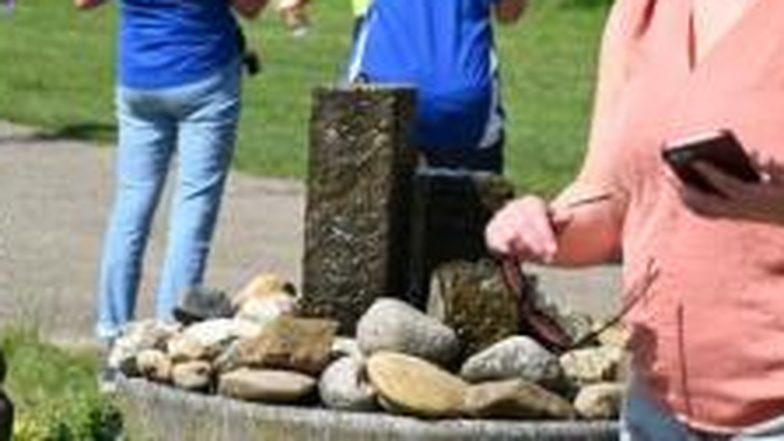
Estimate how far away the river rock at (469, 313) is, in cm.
1140.8
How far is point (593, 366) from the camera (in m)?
11.282
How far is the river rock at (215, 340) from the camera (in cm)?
1168.0
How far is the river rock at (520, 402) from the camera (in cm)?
1082.6
